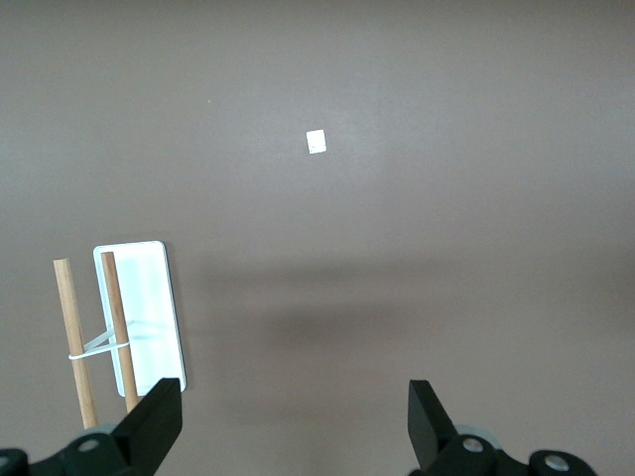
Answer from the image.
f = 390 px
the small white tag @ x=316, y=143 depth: 543 mm.
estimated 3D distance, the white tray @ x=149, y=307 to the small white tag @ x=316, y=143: 349 mm.
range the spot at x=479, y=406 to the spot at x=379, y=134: 442 mm.
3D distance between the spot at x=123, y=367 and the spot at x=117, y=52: 428 mm.
